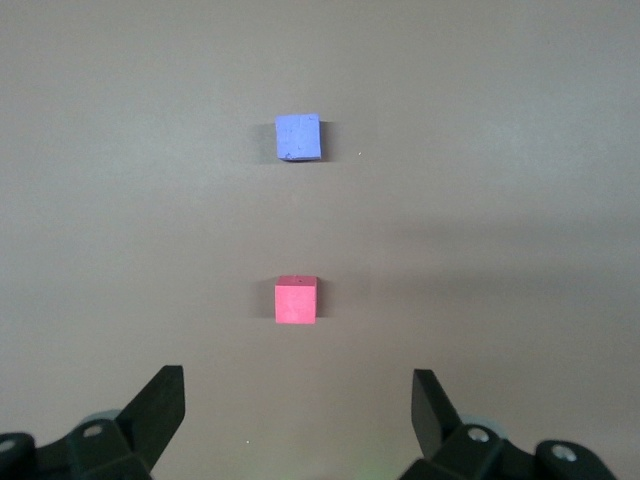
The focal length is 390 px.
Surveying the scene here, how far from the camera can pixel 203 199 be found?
0.62m

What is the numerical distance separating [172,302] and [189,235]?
118 mm

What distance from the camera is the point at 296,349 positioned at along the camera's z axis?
0.66 meters

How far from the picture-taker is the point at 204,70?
0.58m

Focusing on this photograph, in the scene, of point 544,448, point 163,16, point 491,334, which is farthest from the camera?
point 491,334

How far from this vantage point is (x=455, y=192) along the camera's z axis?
1.995 feet

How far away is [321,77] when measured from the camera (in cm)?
58.3

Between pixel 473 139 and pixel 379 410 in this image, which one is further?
pixel 379 410

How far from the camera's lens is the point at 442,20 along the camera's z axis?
56.7cm

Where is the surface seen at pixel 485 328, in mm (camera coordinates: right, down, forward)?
(270, 140, 643)

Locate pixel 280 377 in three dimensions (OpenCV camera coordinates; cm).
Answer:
(-7.3, 22.8, 66.3)

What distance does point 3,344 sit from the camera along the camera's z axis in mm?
659

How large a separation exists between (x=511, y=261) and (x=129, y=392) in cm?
68.5

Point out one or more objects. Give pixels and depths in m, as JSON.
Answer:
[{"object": "pinkish-red cube", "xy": [296, 300], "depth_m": 0.580}, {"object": "purple-blue cube", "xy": [300, 138], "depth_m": 0.541}]

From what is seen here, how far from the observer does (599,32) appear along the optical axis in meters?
0.57

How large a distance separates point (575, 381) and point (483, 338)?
0.589 feet

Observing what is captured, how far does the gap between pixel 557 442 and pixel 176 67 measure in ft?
2.12
